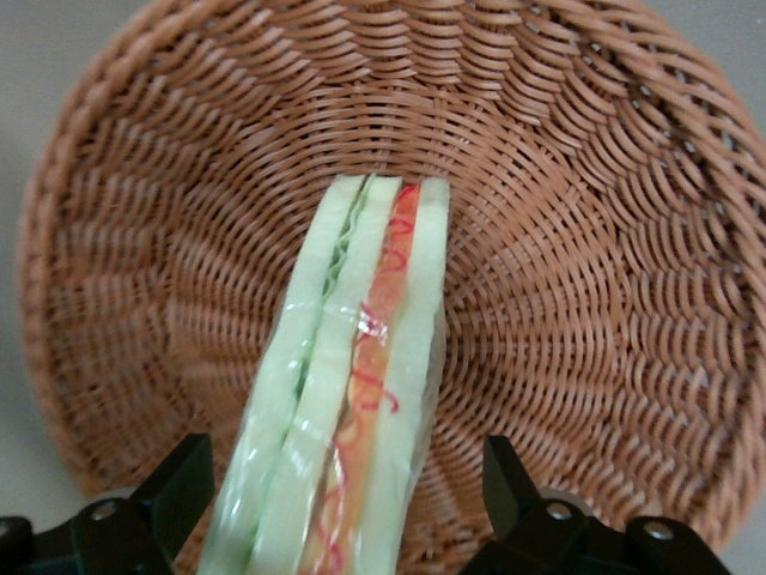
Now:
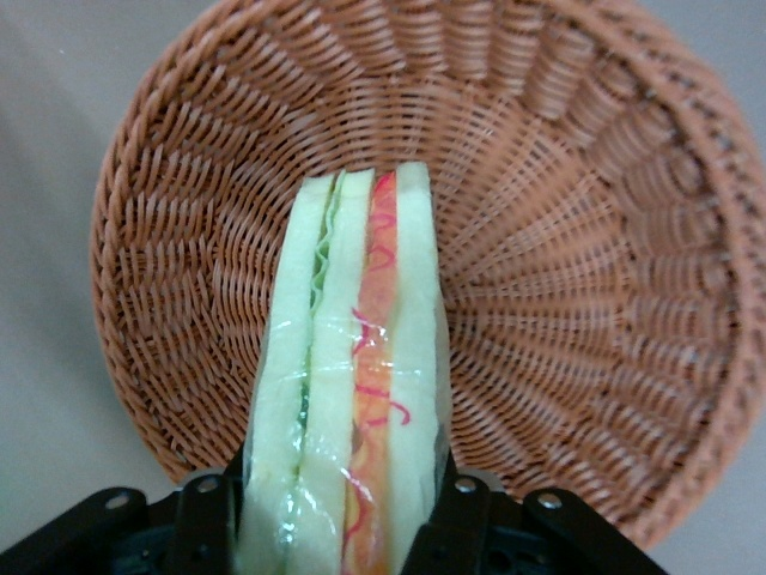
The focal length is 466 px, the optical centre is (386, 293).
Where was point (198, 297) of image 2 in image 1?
[151, 336]
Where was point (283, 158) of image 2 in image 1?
[240, 178]
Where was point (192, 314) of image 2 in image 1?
[144, 355]
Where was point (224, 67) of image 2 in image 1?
[164, 78]
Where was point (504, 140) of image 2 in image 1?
[483, 150]
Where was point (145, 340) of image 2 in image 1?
[88, 389]
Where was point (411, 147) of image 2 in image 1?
[381, 161]
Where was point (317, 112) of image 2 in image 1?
[276, 125]
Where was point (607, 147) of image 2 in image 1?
[596, 153]
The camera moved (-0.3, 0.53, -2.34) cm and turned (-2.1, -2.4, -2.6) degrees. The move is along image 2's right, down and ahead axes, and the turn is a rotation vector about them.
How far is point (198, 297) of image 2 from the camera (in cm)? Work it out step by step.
Same point in image 1: (151, 336)
Lens distortion: small
Without the rotation = (151, 336) rotated by (2.1, 2.4, 2.6) degrees = (174, 308)
Disparity in x = 174 - 198 = -24 px
Pixels from centre = 174 - 386 = -212 px
Depth = (focal length * move right - pixels from centre * move ahead) / disparity = (466 * (-0.3) - (-212) * (-2.34)) / (-24) = (-139.8 - 496.08) / (-24) = -635.88 / (-24) = 26.5 cm
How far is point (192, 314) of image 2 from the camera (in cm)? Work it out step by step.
Same point in image 1: (144, 355)
Lens distortion: small
Without the rotation = (144, 355) rotated by (2.1, 2.4, 2.6) degrees = (167, 326)
Disparity in x = 167 - 192 = -25 px
Pixels from centre = 167 - 386 = -219 px
Depth = (focal length * move right - pixels from centre * move ahead) / disparity = (466 * (-0.3) - (-219) * (-2.34)) / (-25) = (-139.8 - 512.46) / (-25) = -652.26 / (-25) = 26.1 cm
